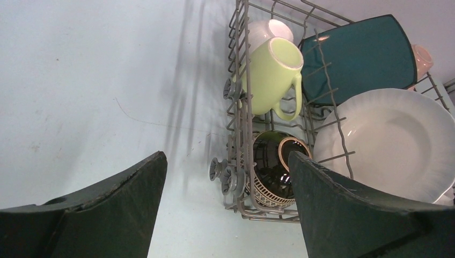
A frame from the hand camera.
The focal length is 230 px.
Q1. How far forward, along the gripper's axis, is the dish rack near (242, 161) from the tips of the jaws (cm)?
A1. approx. 6.1 centimeters

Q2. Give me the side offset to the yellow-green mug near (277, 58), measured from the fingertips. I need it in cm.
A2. right 6.6 centimeters

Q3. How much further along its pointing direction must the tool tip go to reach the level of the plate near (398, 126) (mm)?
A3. approx. 119 millimeters

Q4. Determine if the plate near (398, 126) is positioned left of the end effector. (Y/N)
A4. N

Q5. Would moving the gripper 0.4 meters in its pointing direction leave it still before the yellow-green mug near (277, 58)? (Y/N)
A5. N

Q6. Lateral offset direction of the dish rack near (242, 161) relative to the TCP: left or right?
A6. right

